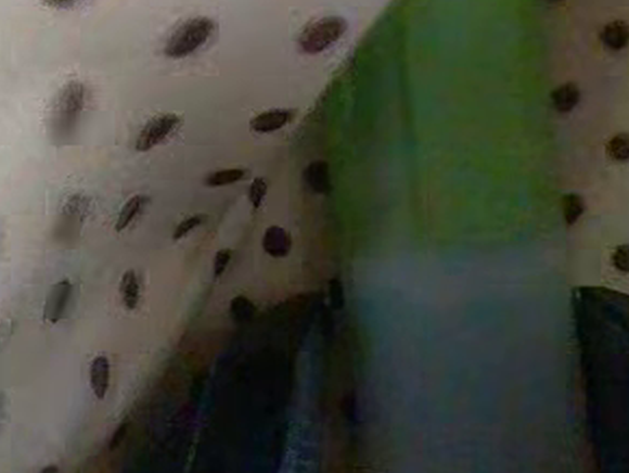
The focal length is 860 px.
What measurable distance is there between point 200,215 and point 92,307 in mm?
17

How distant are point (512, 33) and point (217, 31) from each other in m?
0.04

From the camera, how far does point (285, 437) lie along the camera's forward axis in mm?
72

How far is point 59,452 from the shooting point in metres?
0.08

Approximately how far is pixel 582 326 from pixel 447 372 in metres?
0.02

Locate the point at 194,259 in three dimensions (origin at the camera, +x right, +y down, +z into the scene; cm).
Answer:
(-1.3, 0.2, 9.3)

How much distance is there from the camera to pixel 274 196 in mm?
103

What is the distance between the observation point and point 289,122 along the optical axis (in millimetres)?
85

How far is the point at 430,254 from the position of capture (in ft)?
0.30

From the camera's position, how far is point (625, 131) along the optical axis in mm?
100

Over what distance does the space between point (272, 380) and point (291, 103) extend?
25mm

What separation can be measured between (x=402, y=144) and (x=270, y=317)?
0.02 meters

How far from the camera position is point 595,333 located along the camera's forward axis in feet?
0.29

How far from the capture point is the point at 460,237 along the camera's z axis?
9.0 centimetres

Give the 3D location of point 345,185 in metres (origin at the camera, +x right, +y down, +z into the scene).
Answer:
(0.004, -0.005, 0.091)

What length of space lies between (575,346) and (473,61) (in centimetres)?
3.3

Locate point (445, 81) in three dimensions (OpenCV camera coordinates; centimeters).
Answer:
(1.4, -1.6, 8.8)

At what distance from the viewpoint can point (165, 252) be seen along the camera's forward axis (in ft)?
0.28
